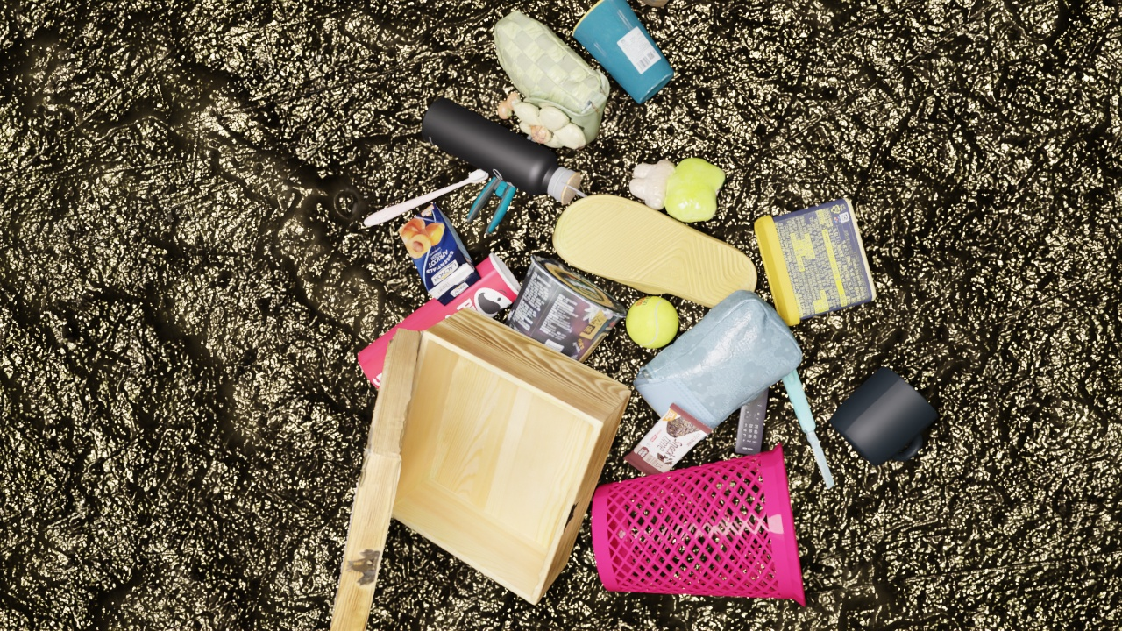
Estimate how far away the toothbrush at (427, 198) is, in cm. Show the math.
Edges: (363, 224), (486, 172)
Actual size across the line of sight ≈ 17.7 cm
Size in pixels = √((486 − 363)² + (224 − 172)²) = 134 px
Focal length ≈ 800 px
Distance = focal length × actual size ÷ size in pixels = 800 × 17.7 ÷ 134 = 105.7 cm
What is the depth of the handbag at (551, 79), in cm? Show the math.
Edges: (493, 34), (600, 126)
Actual size across the line of sight ≈ 17.4 cm
Size in pixels = √((600 − 493)² + (126 − 34)²) = 141 px
Distance = focal length × actual size ÷ size in pixels = 800 × 17.4 ÷ 141 = 98.7 cm
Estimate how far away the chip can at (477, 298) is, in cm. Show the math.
Edges: (367, 379), (511, 271)
Actual size across the line of sight ≈ 23.2 cm
Size in pixels = √((511 − 367)² + (379 − 271)²) = 180 px
Distance = focal length × actual size ÷ size in pixels = 800 × 23.2 ÷ 180 = 103.1 cm
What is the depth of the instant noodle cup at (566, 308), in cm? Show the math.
Edges: (528, 267), (625, 317)
Actual size across the line of sight ≈ 13.5 cm
Size in pixels = √((625 − 528)² + (317 − 267)²) = 109 px
Distance = focal length × actual size ÷ size in pixels = 800 × 13.5 ÷ 109 = 99.1 cm
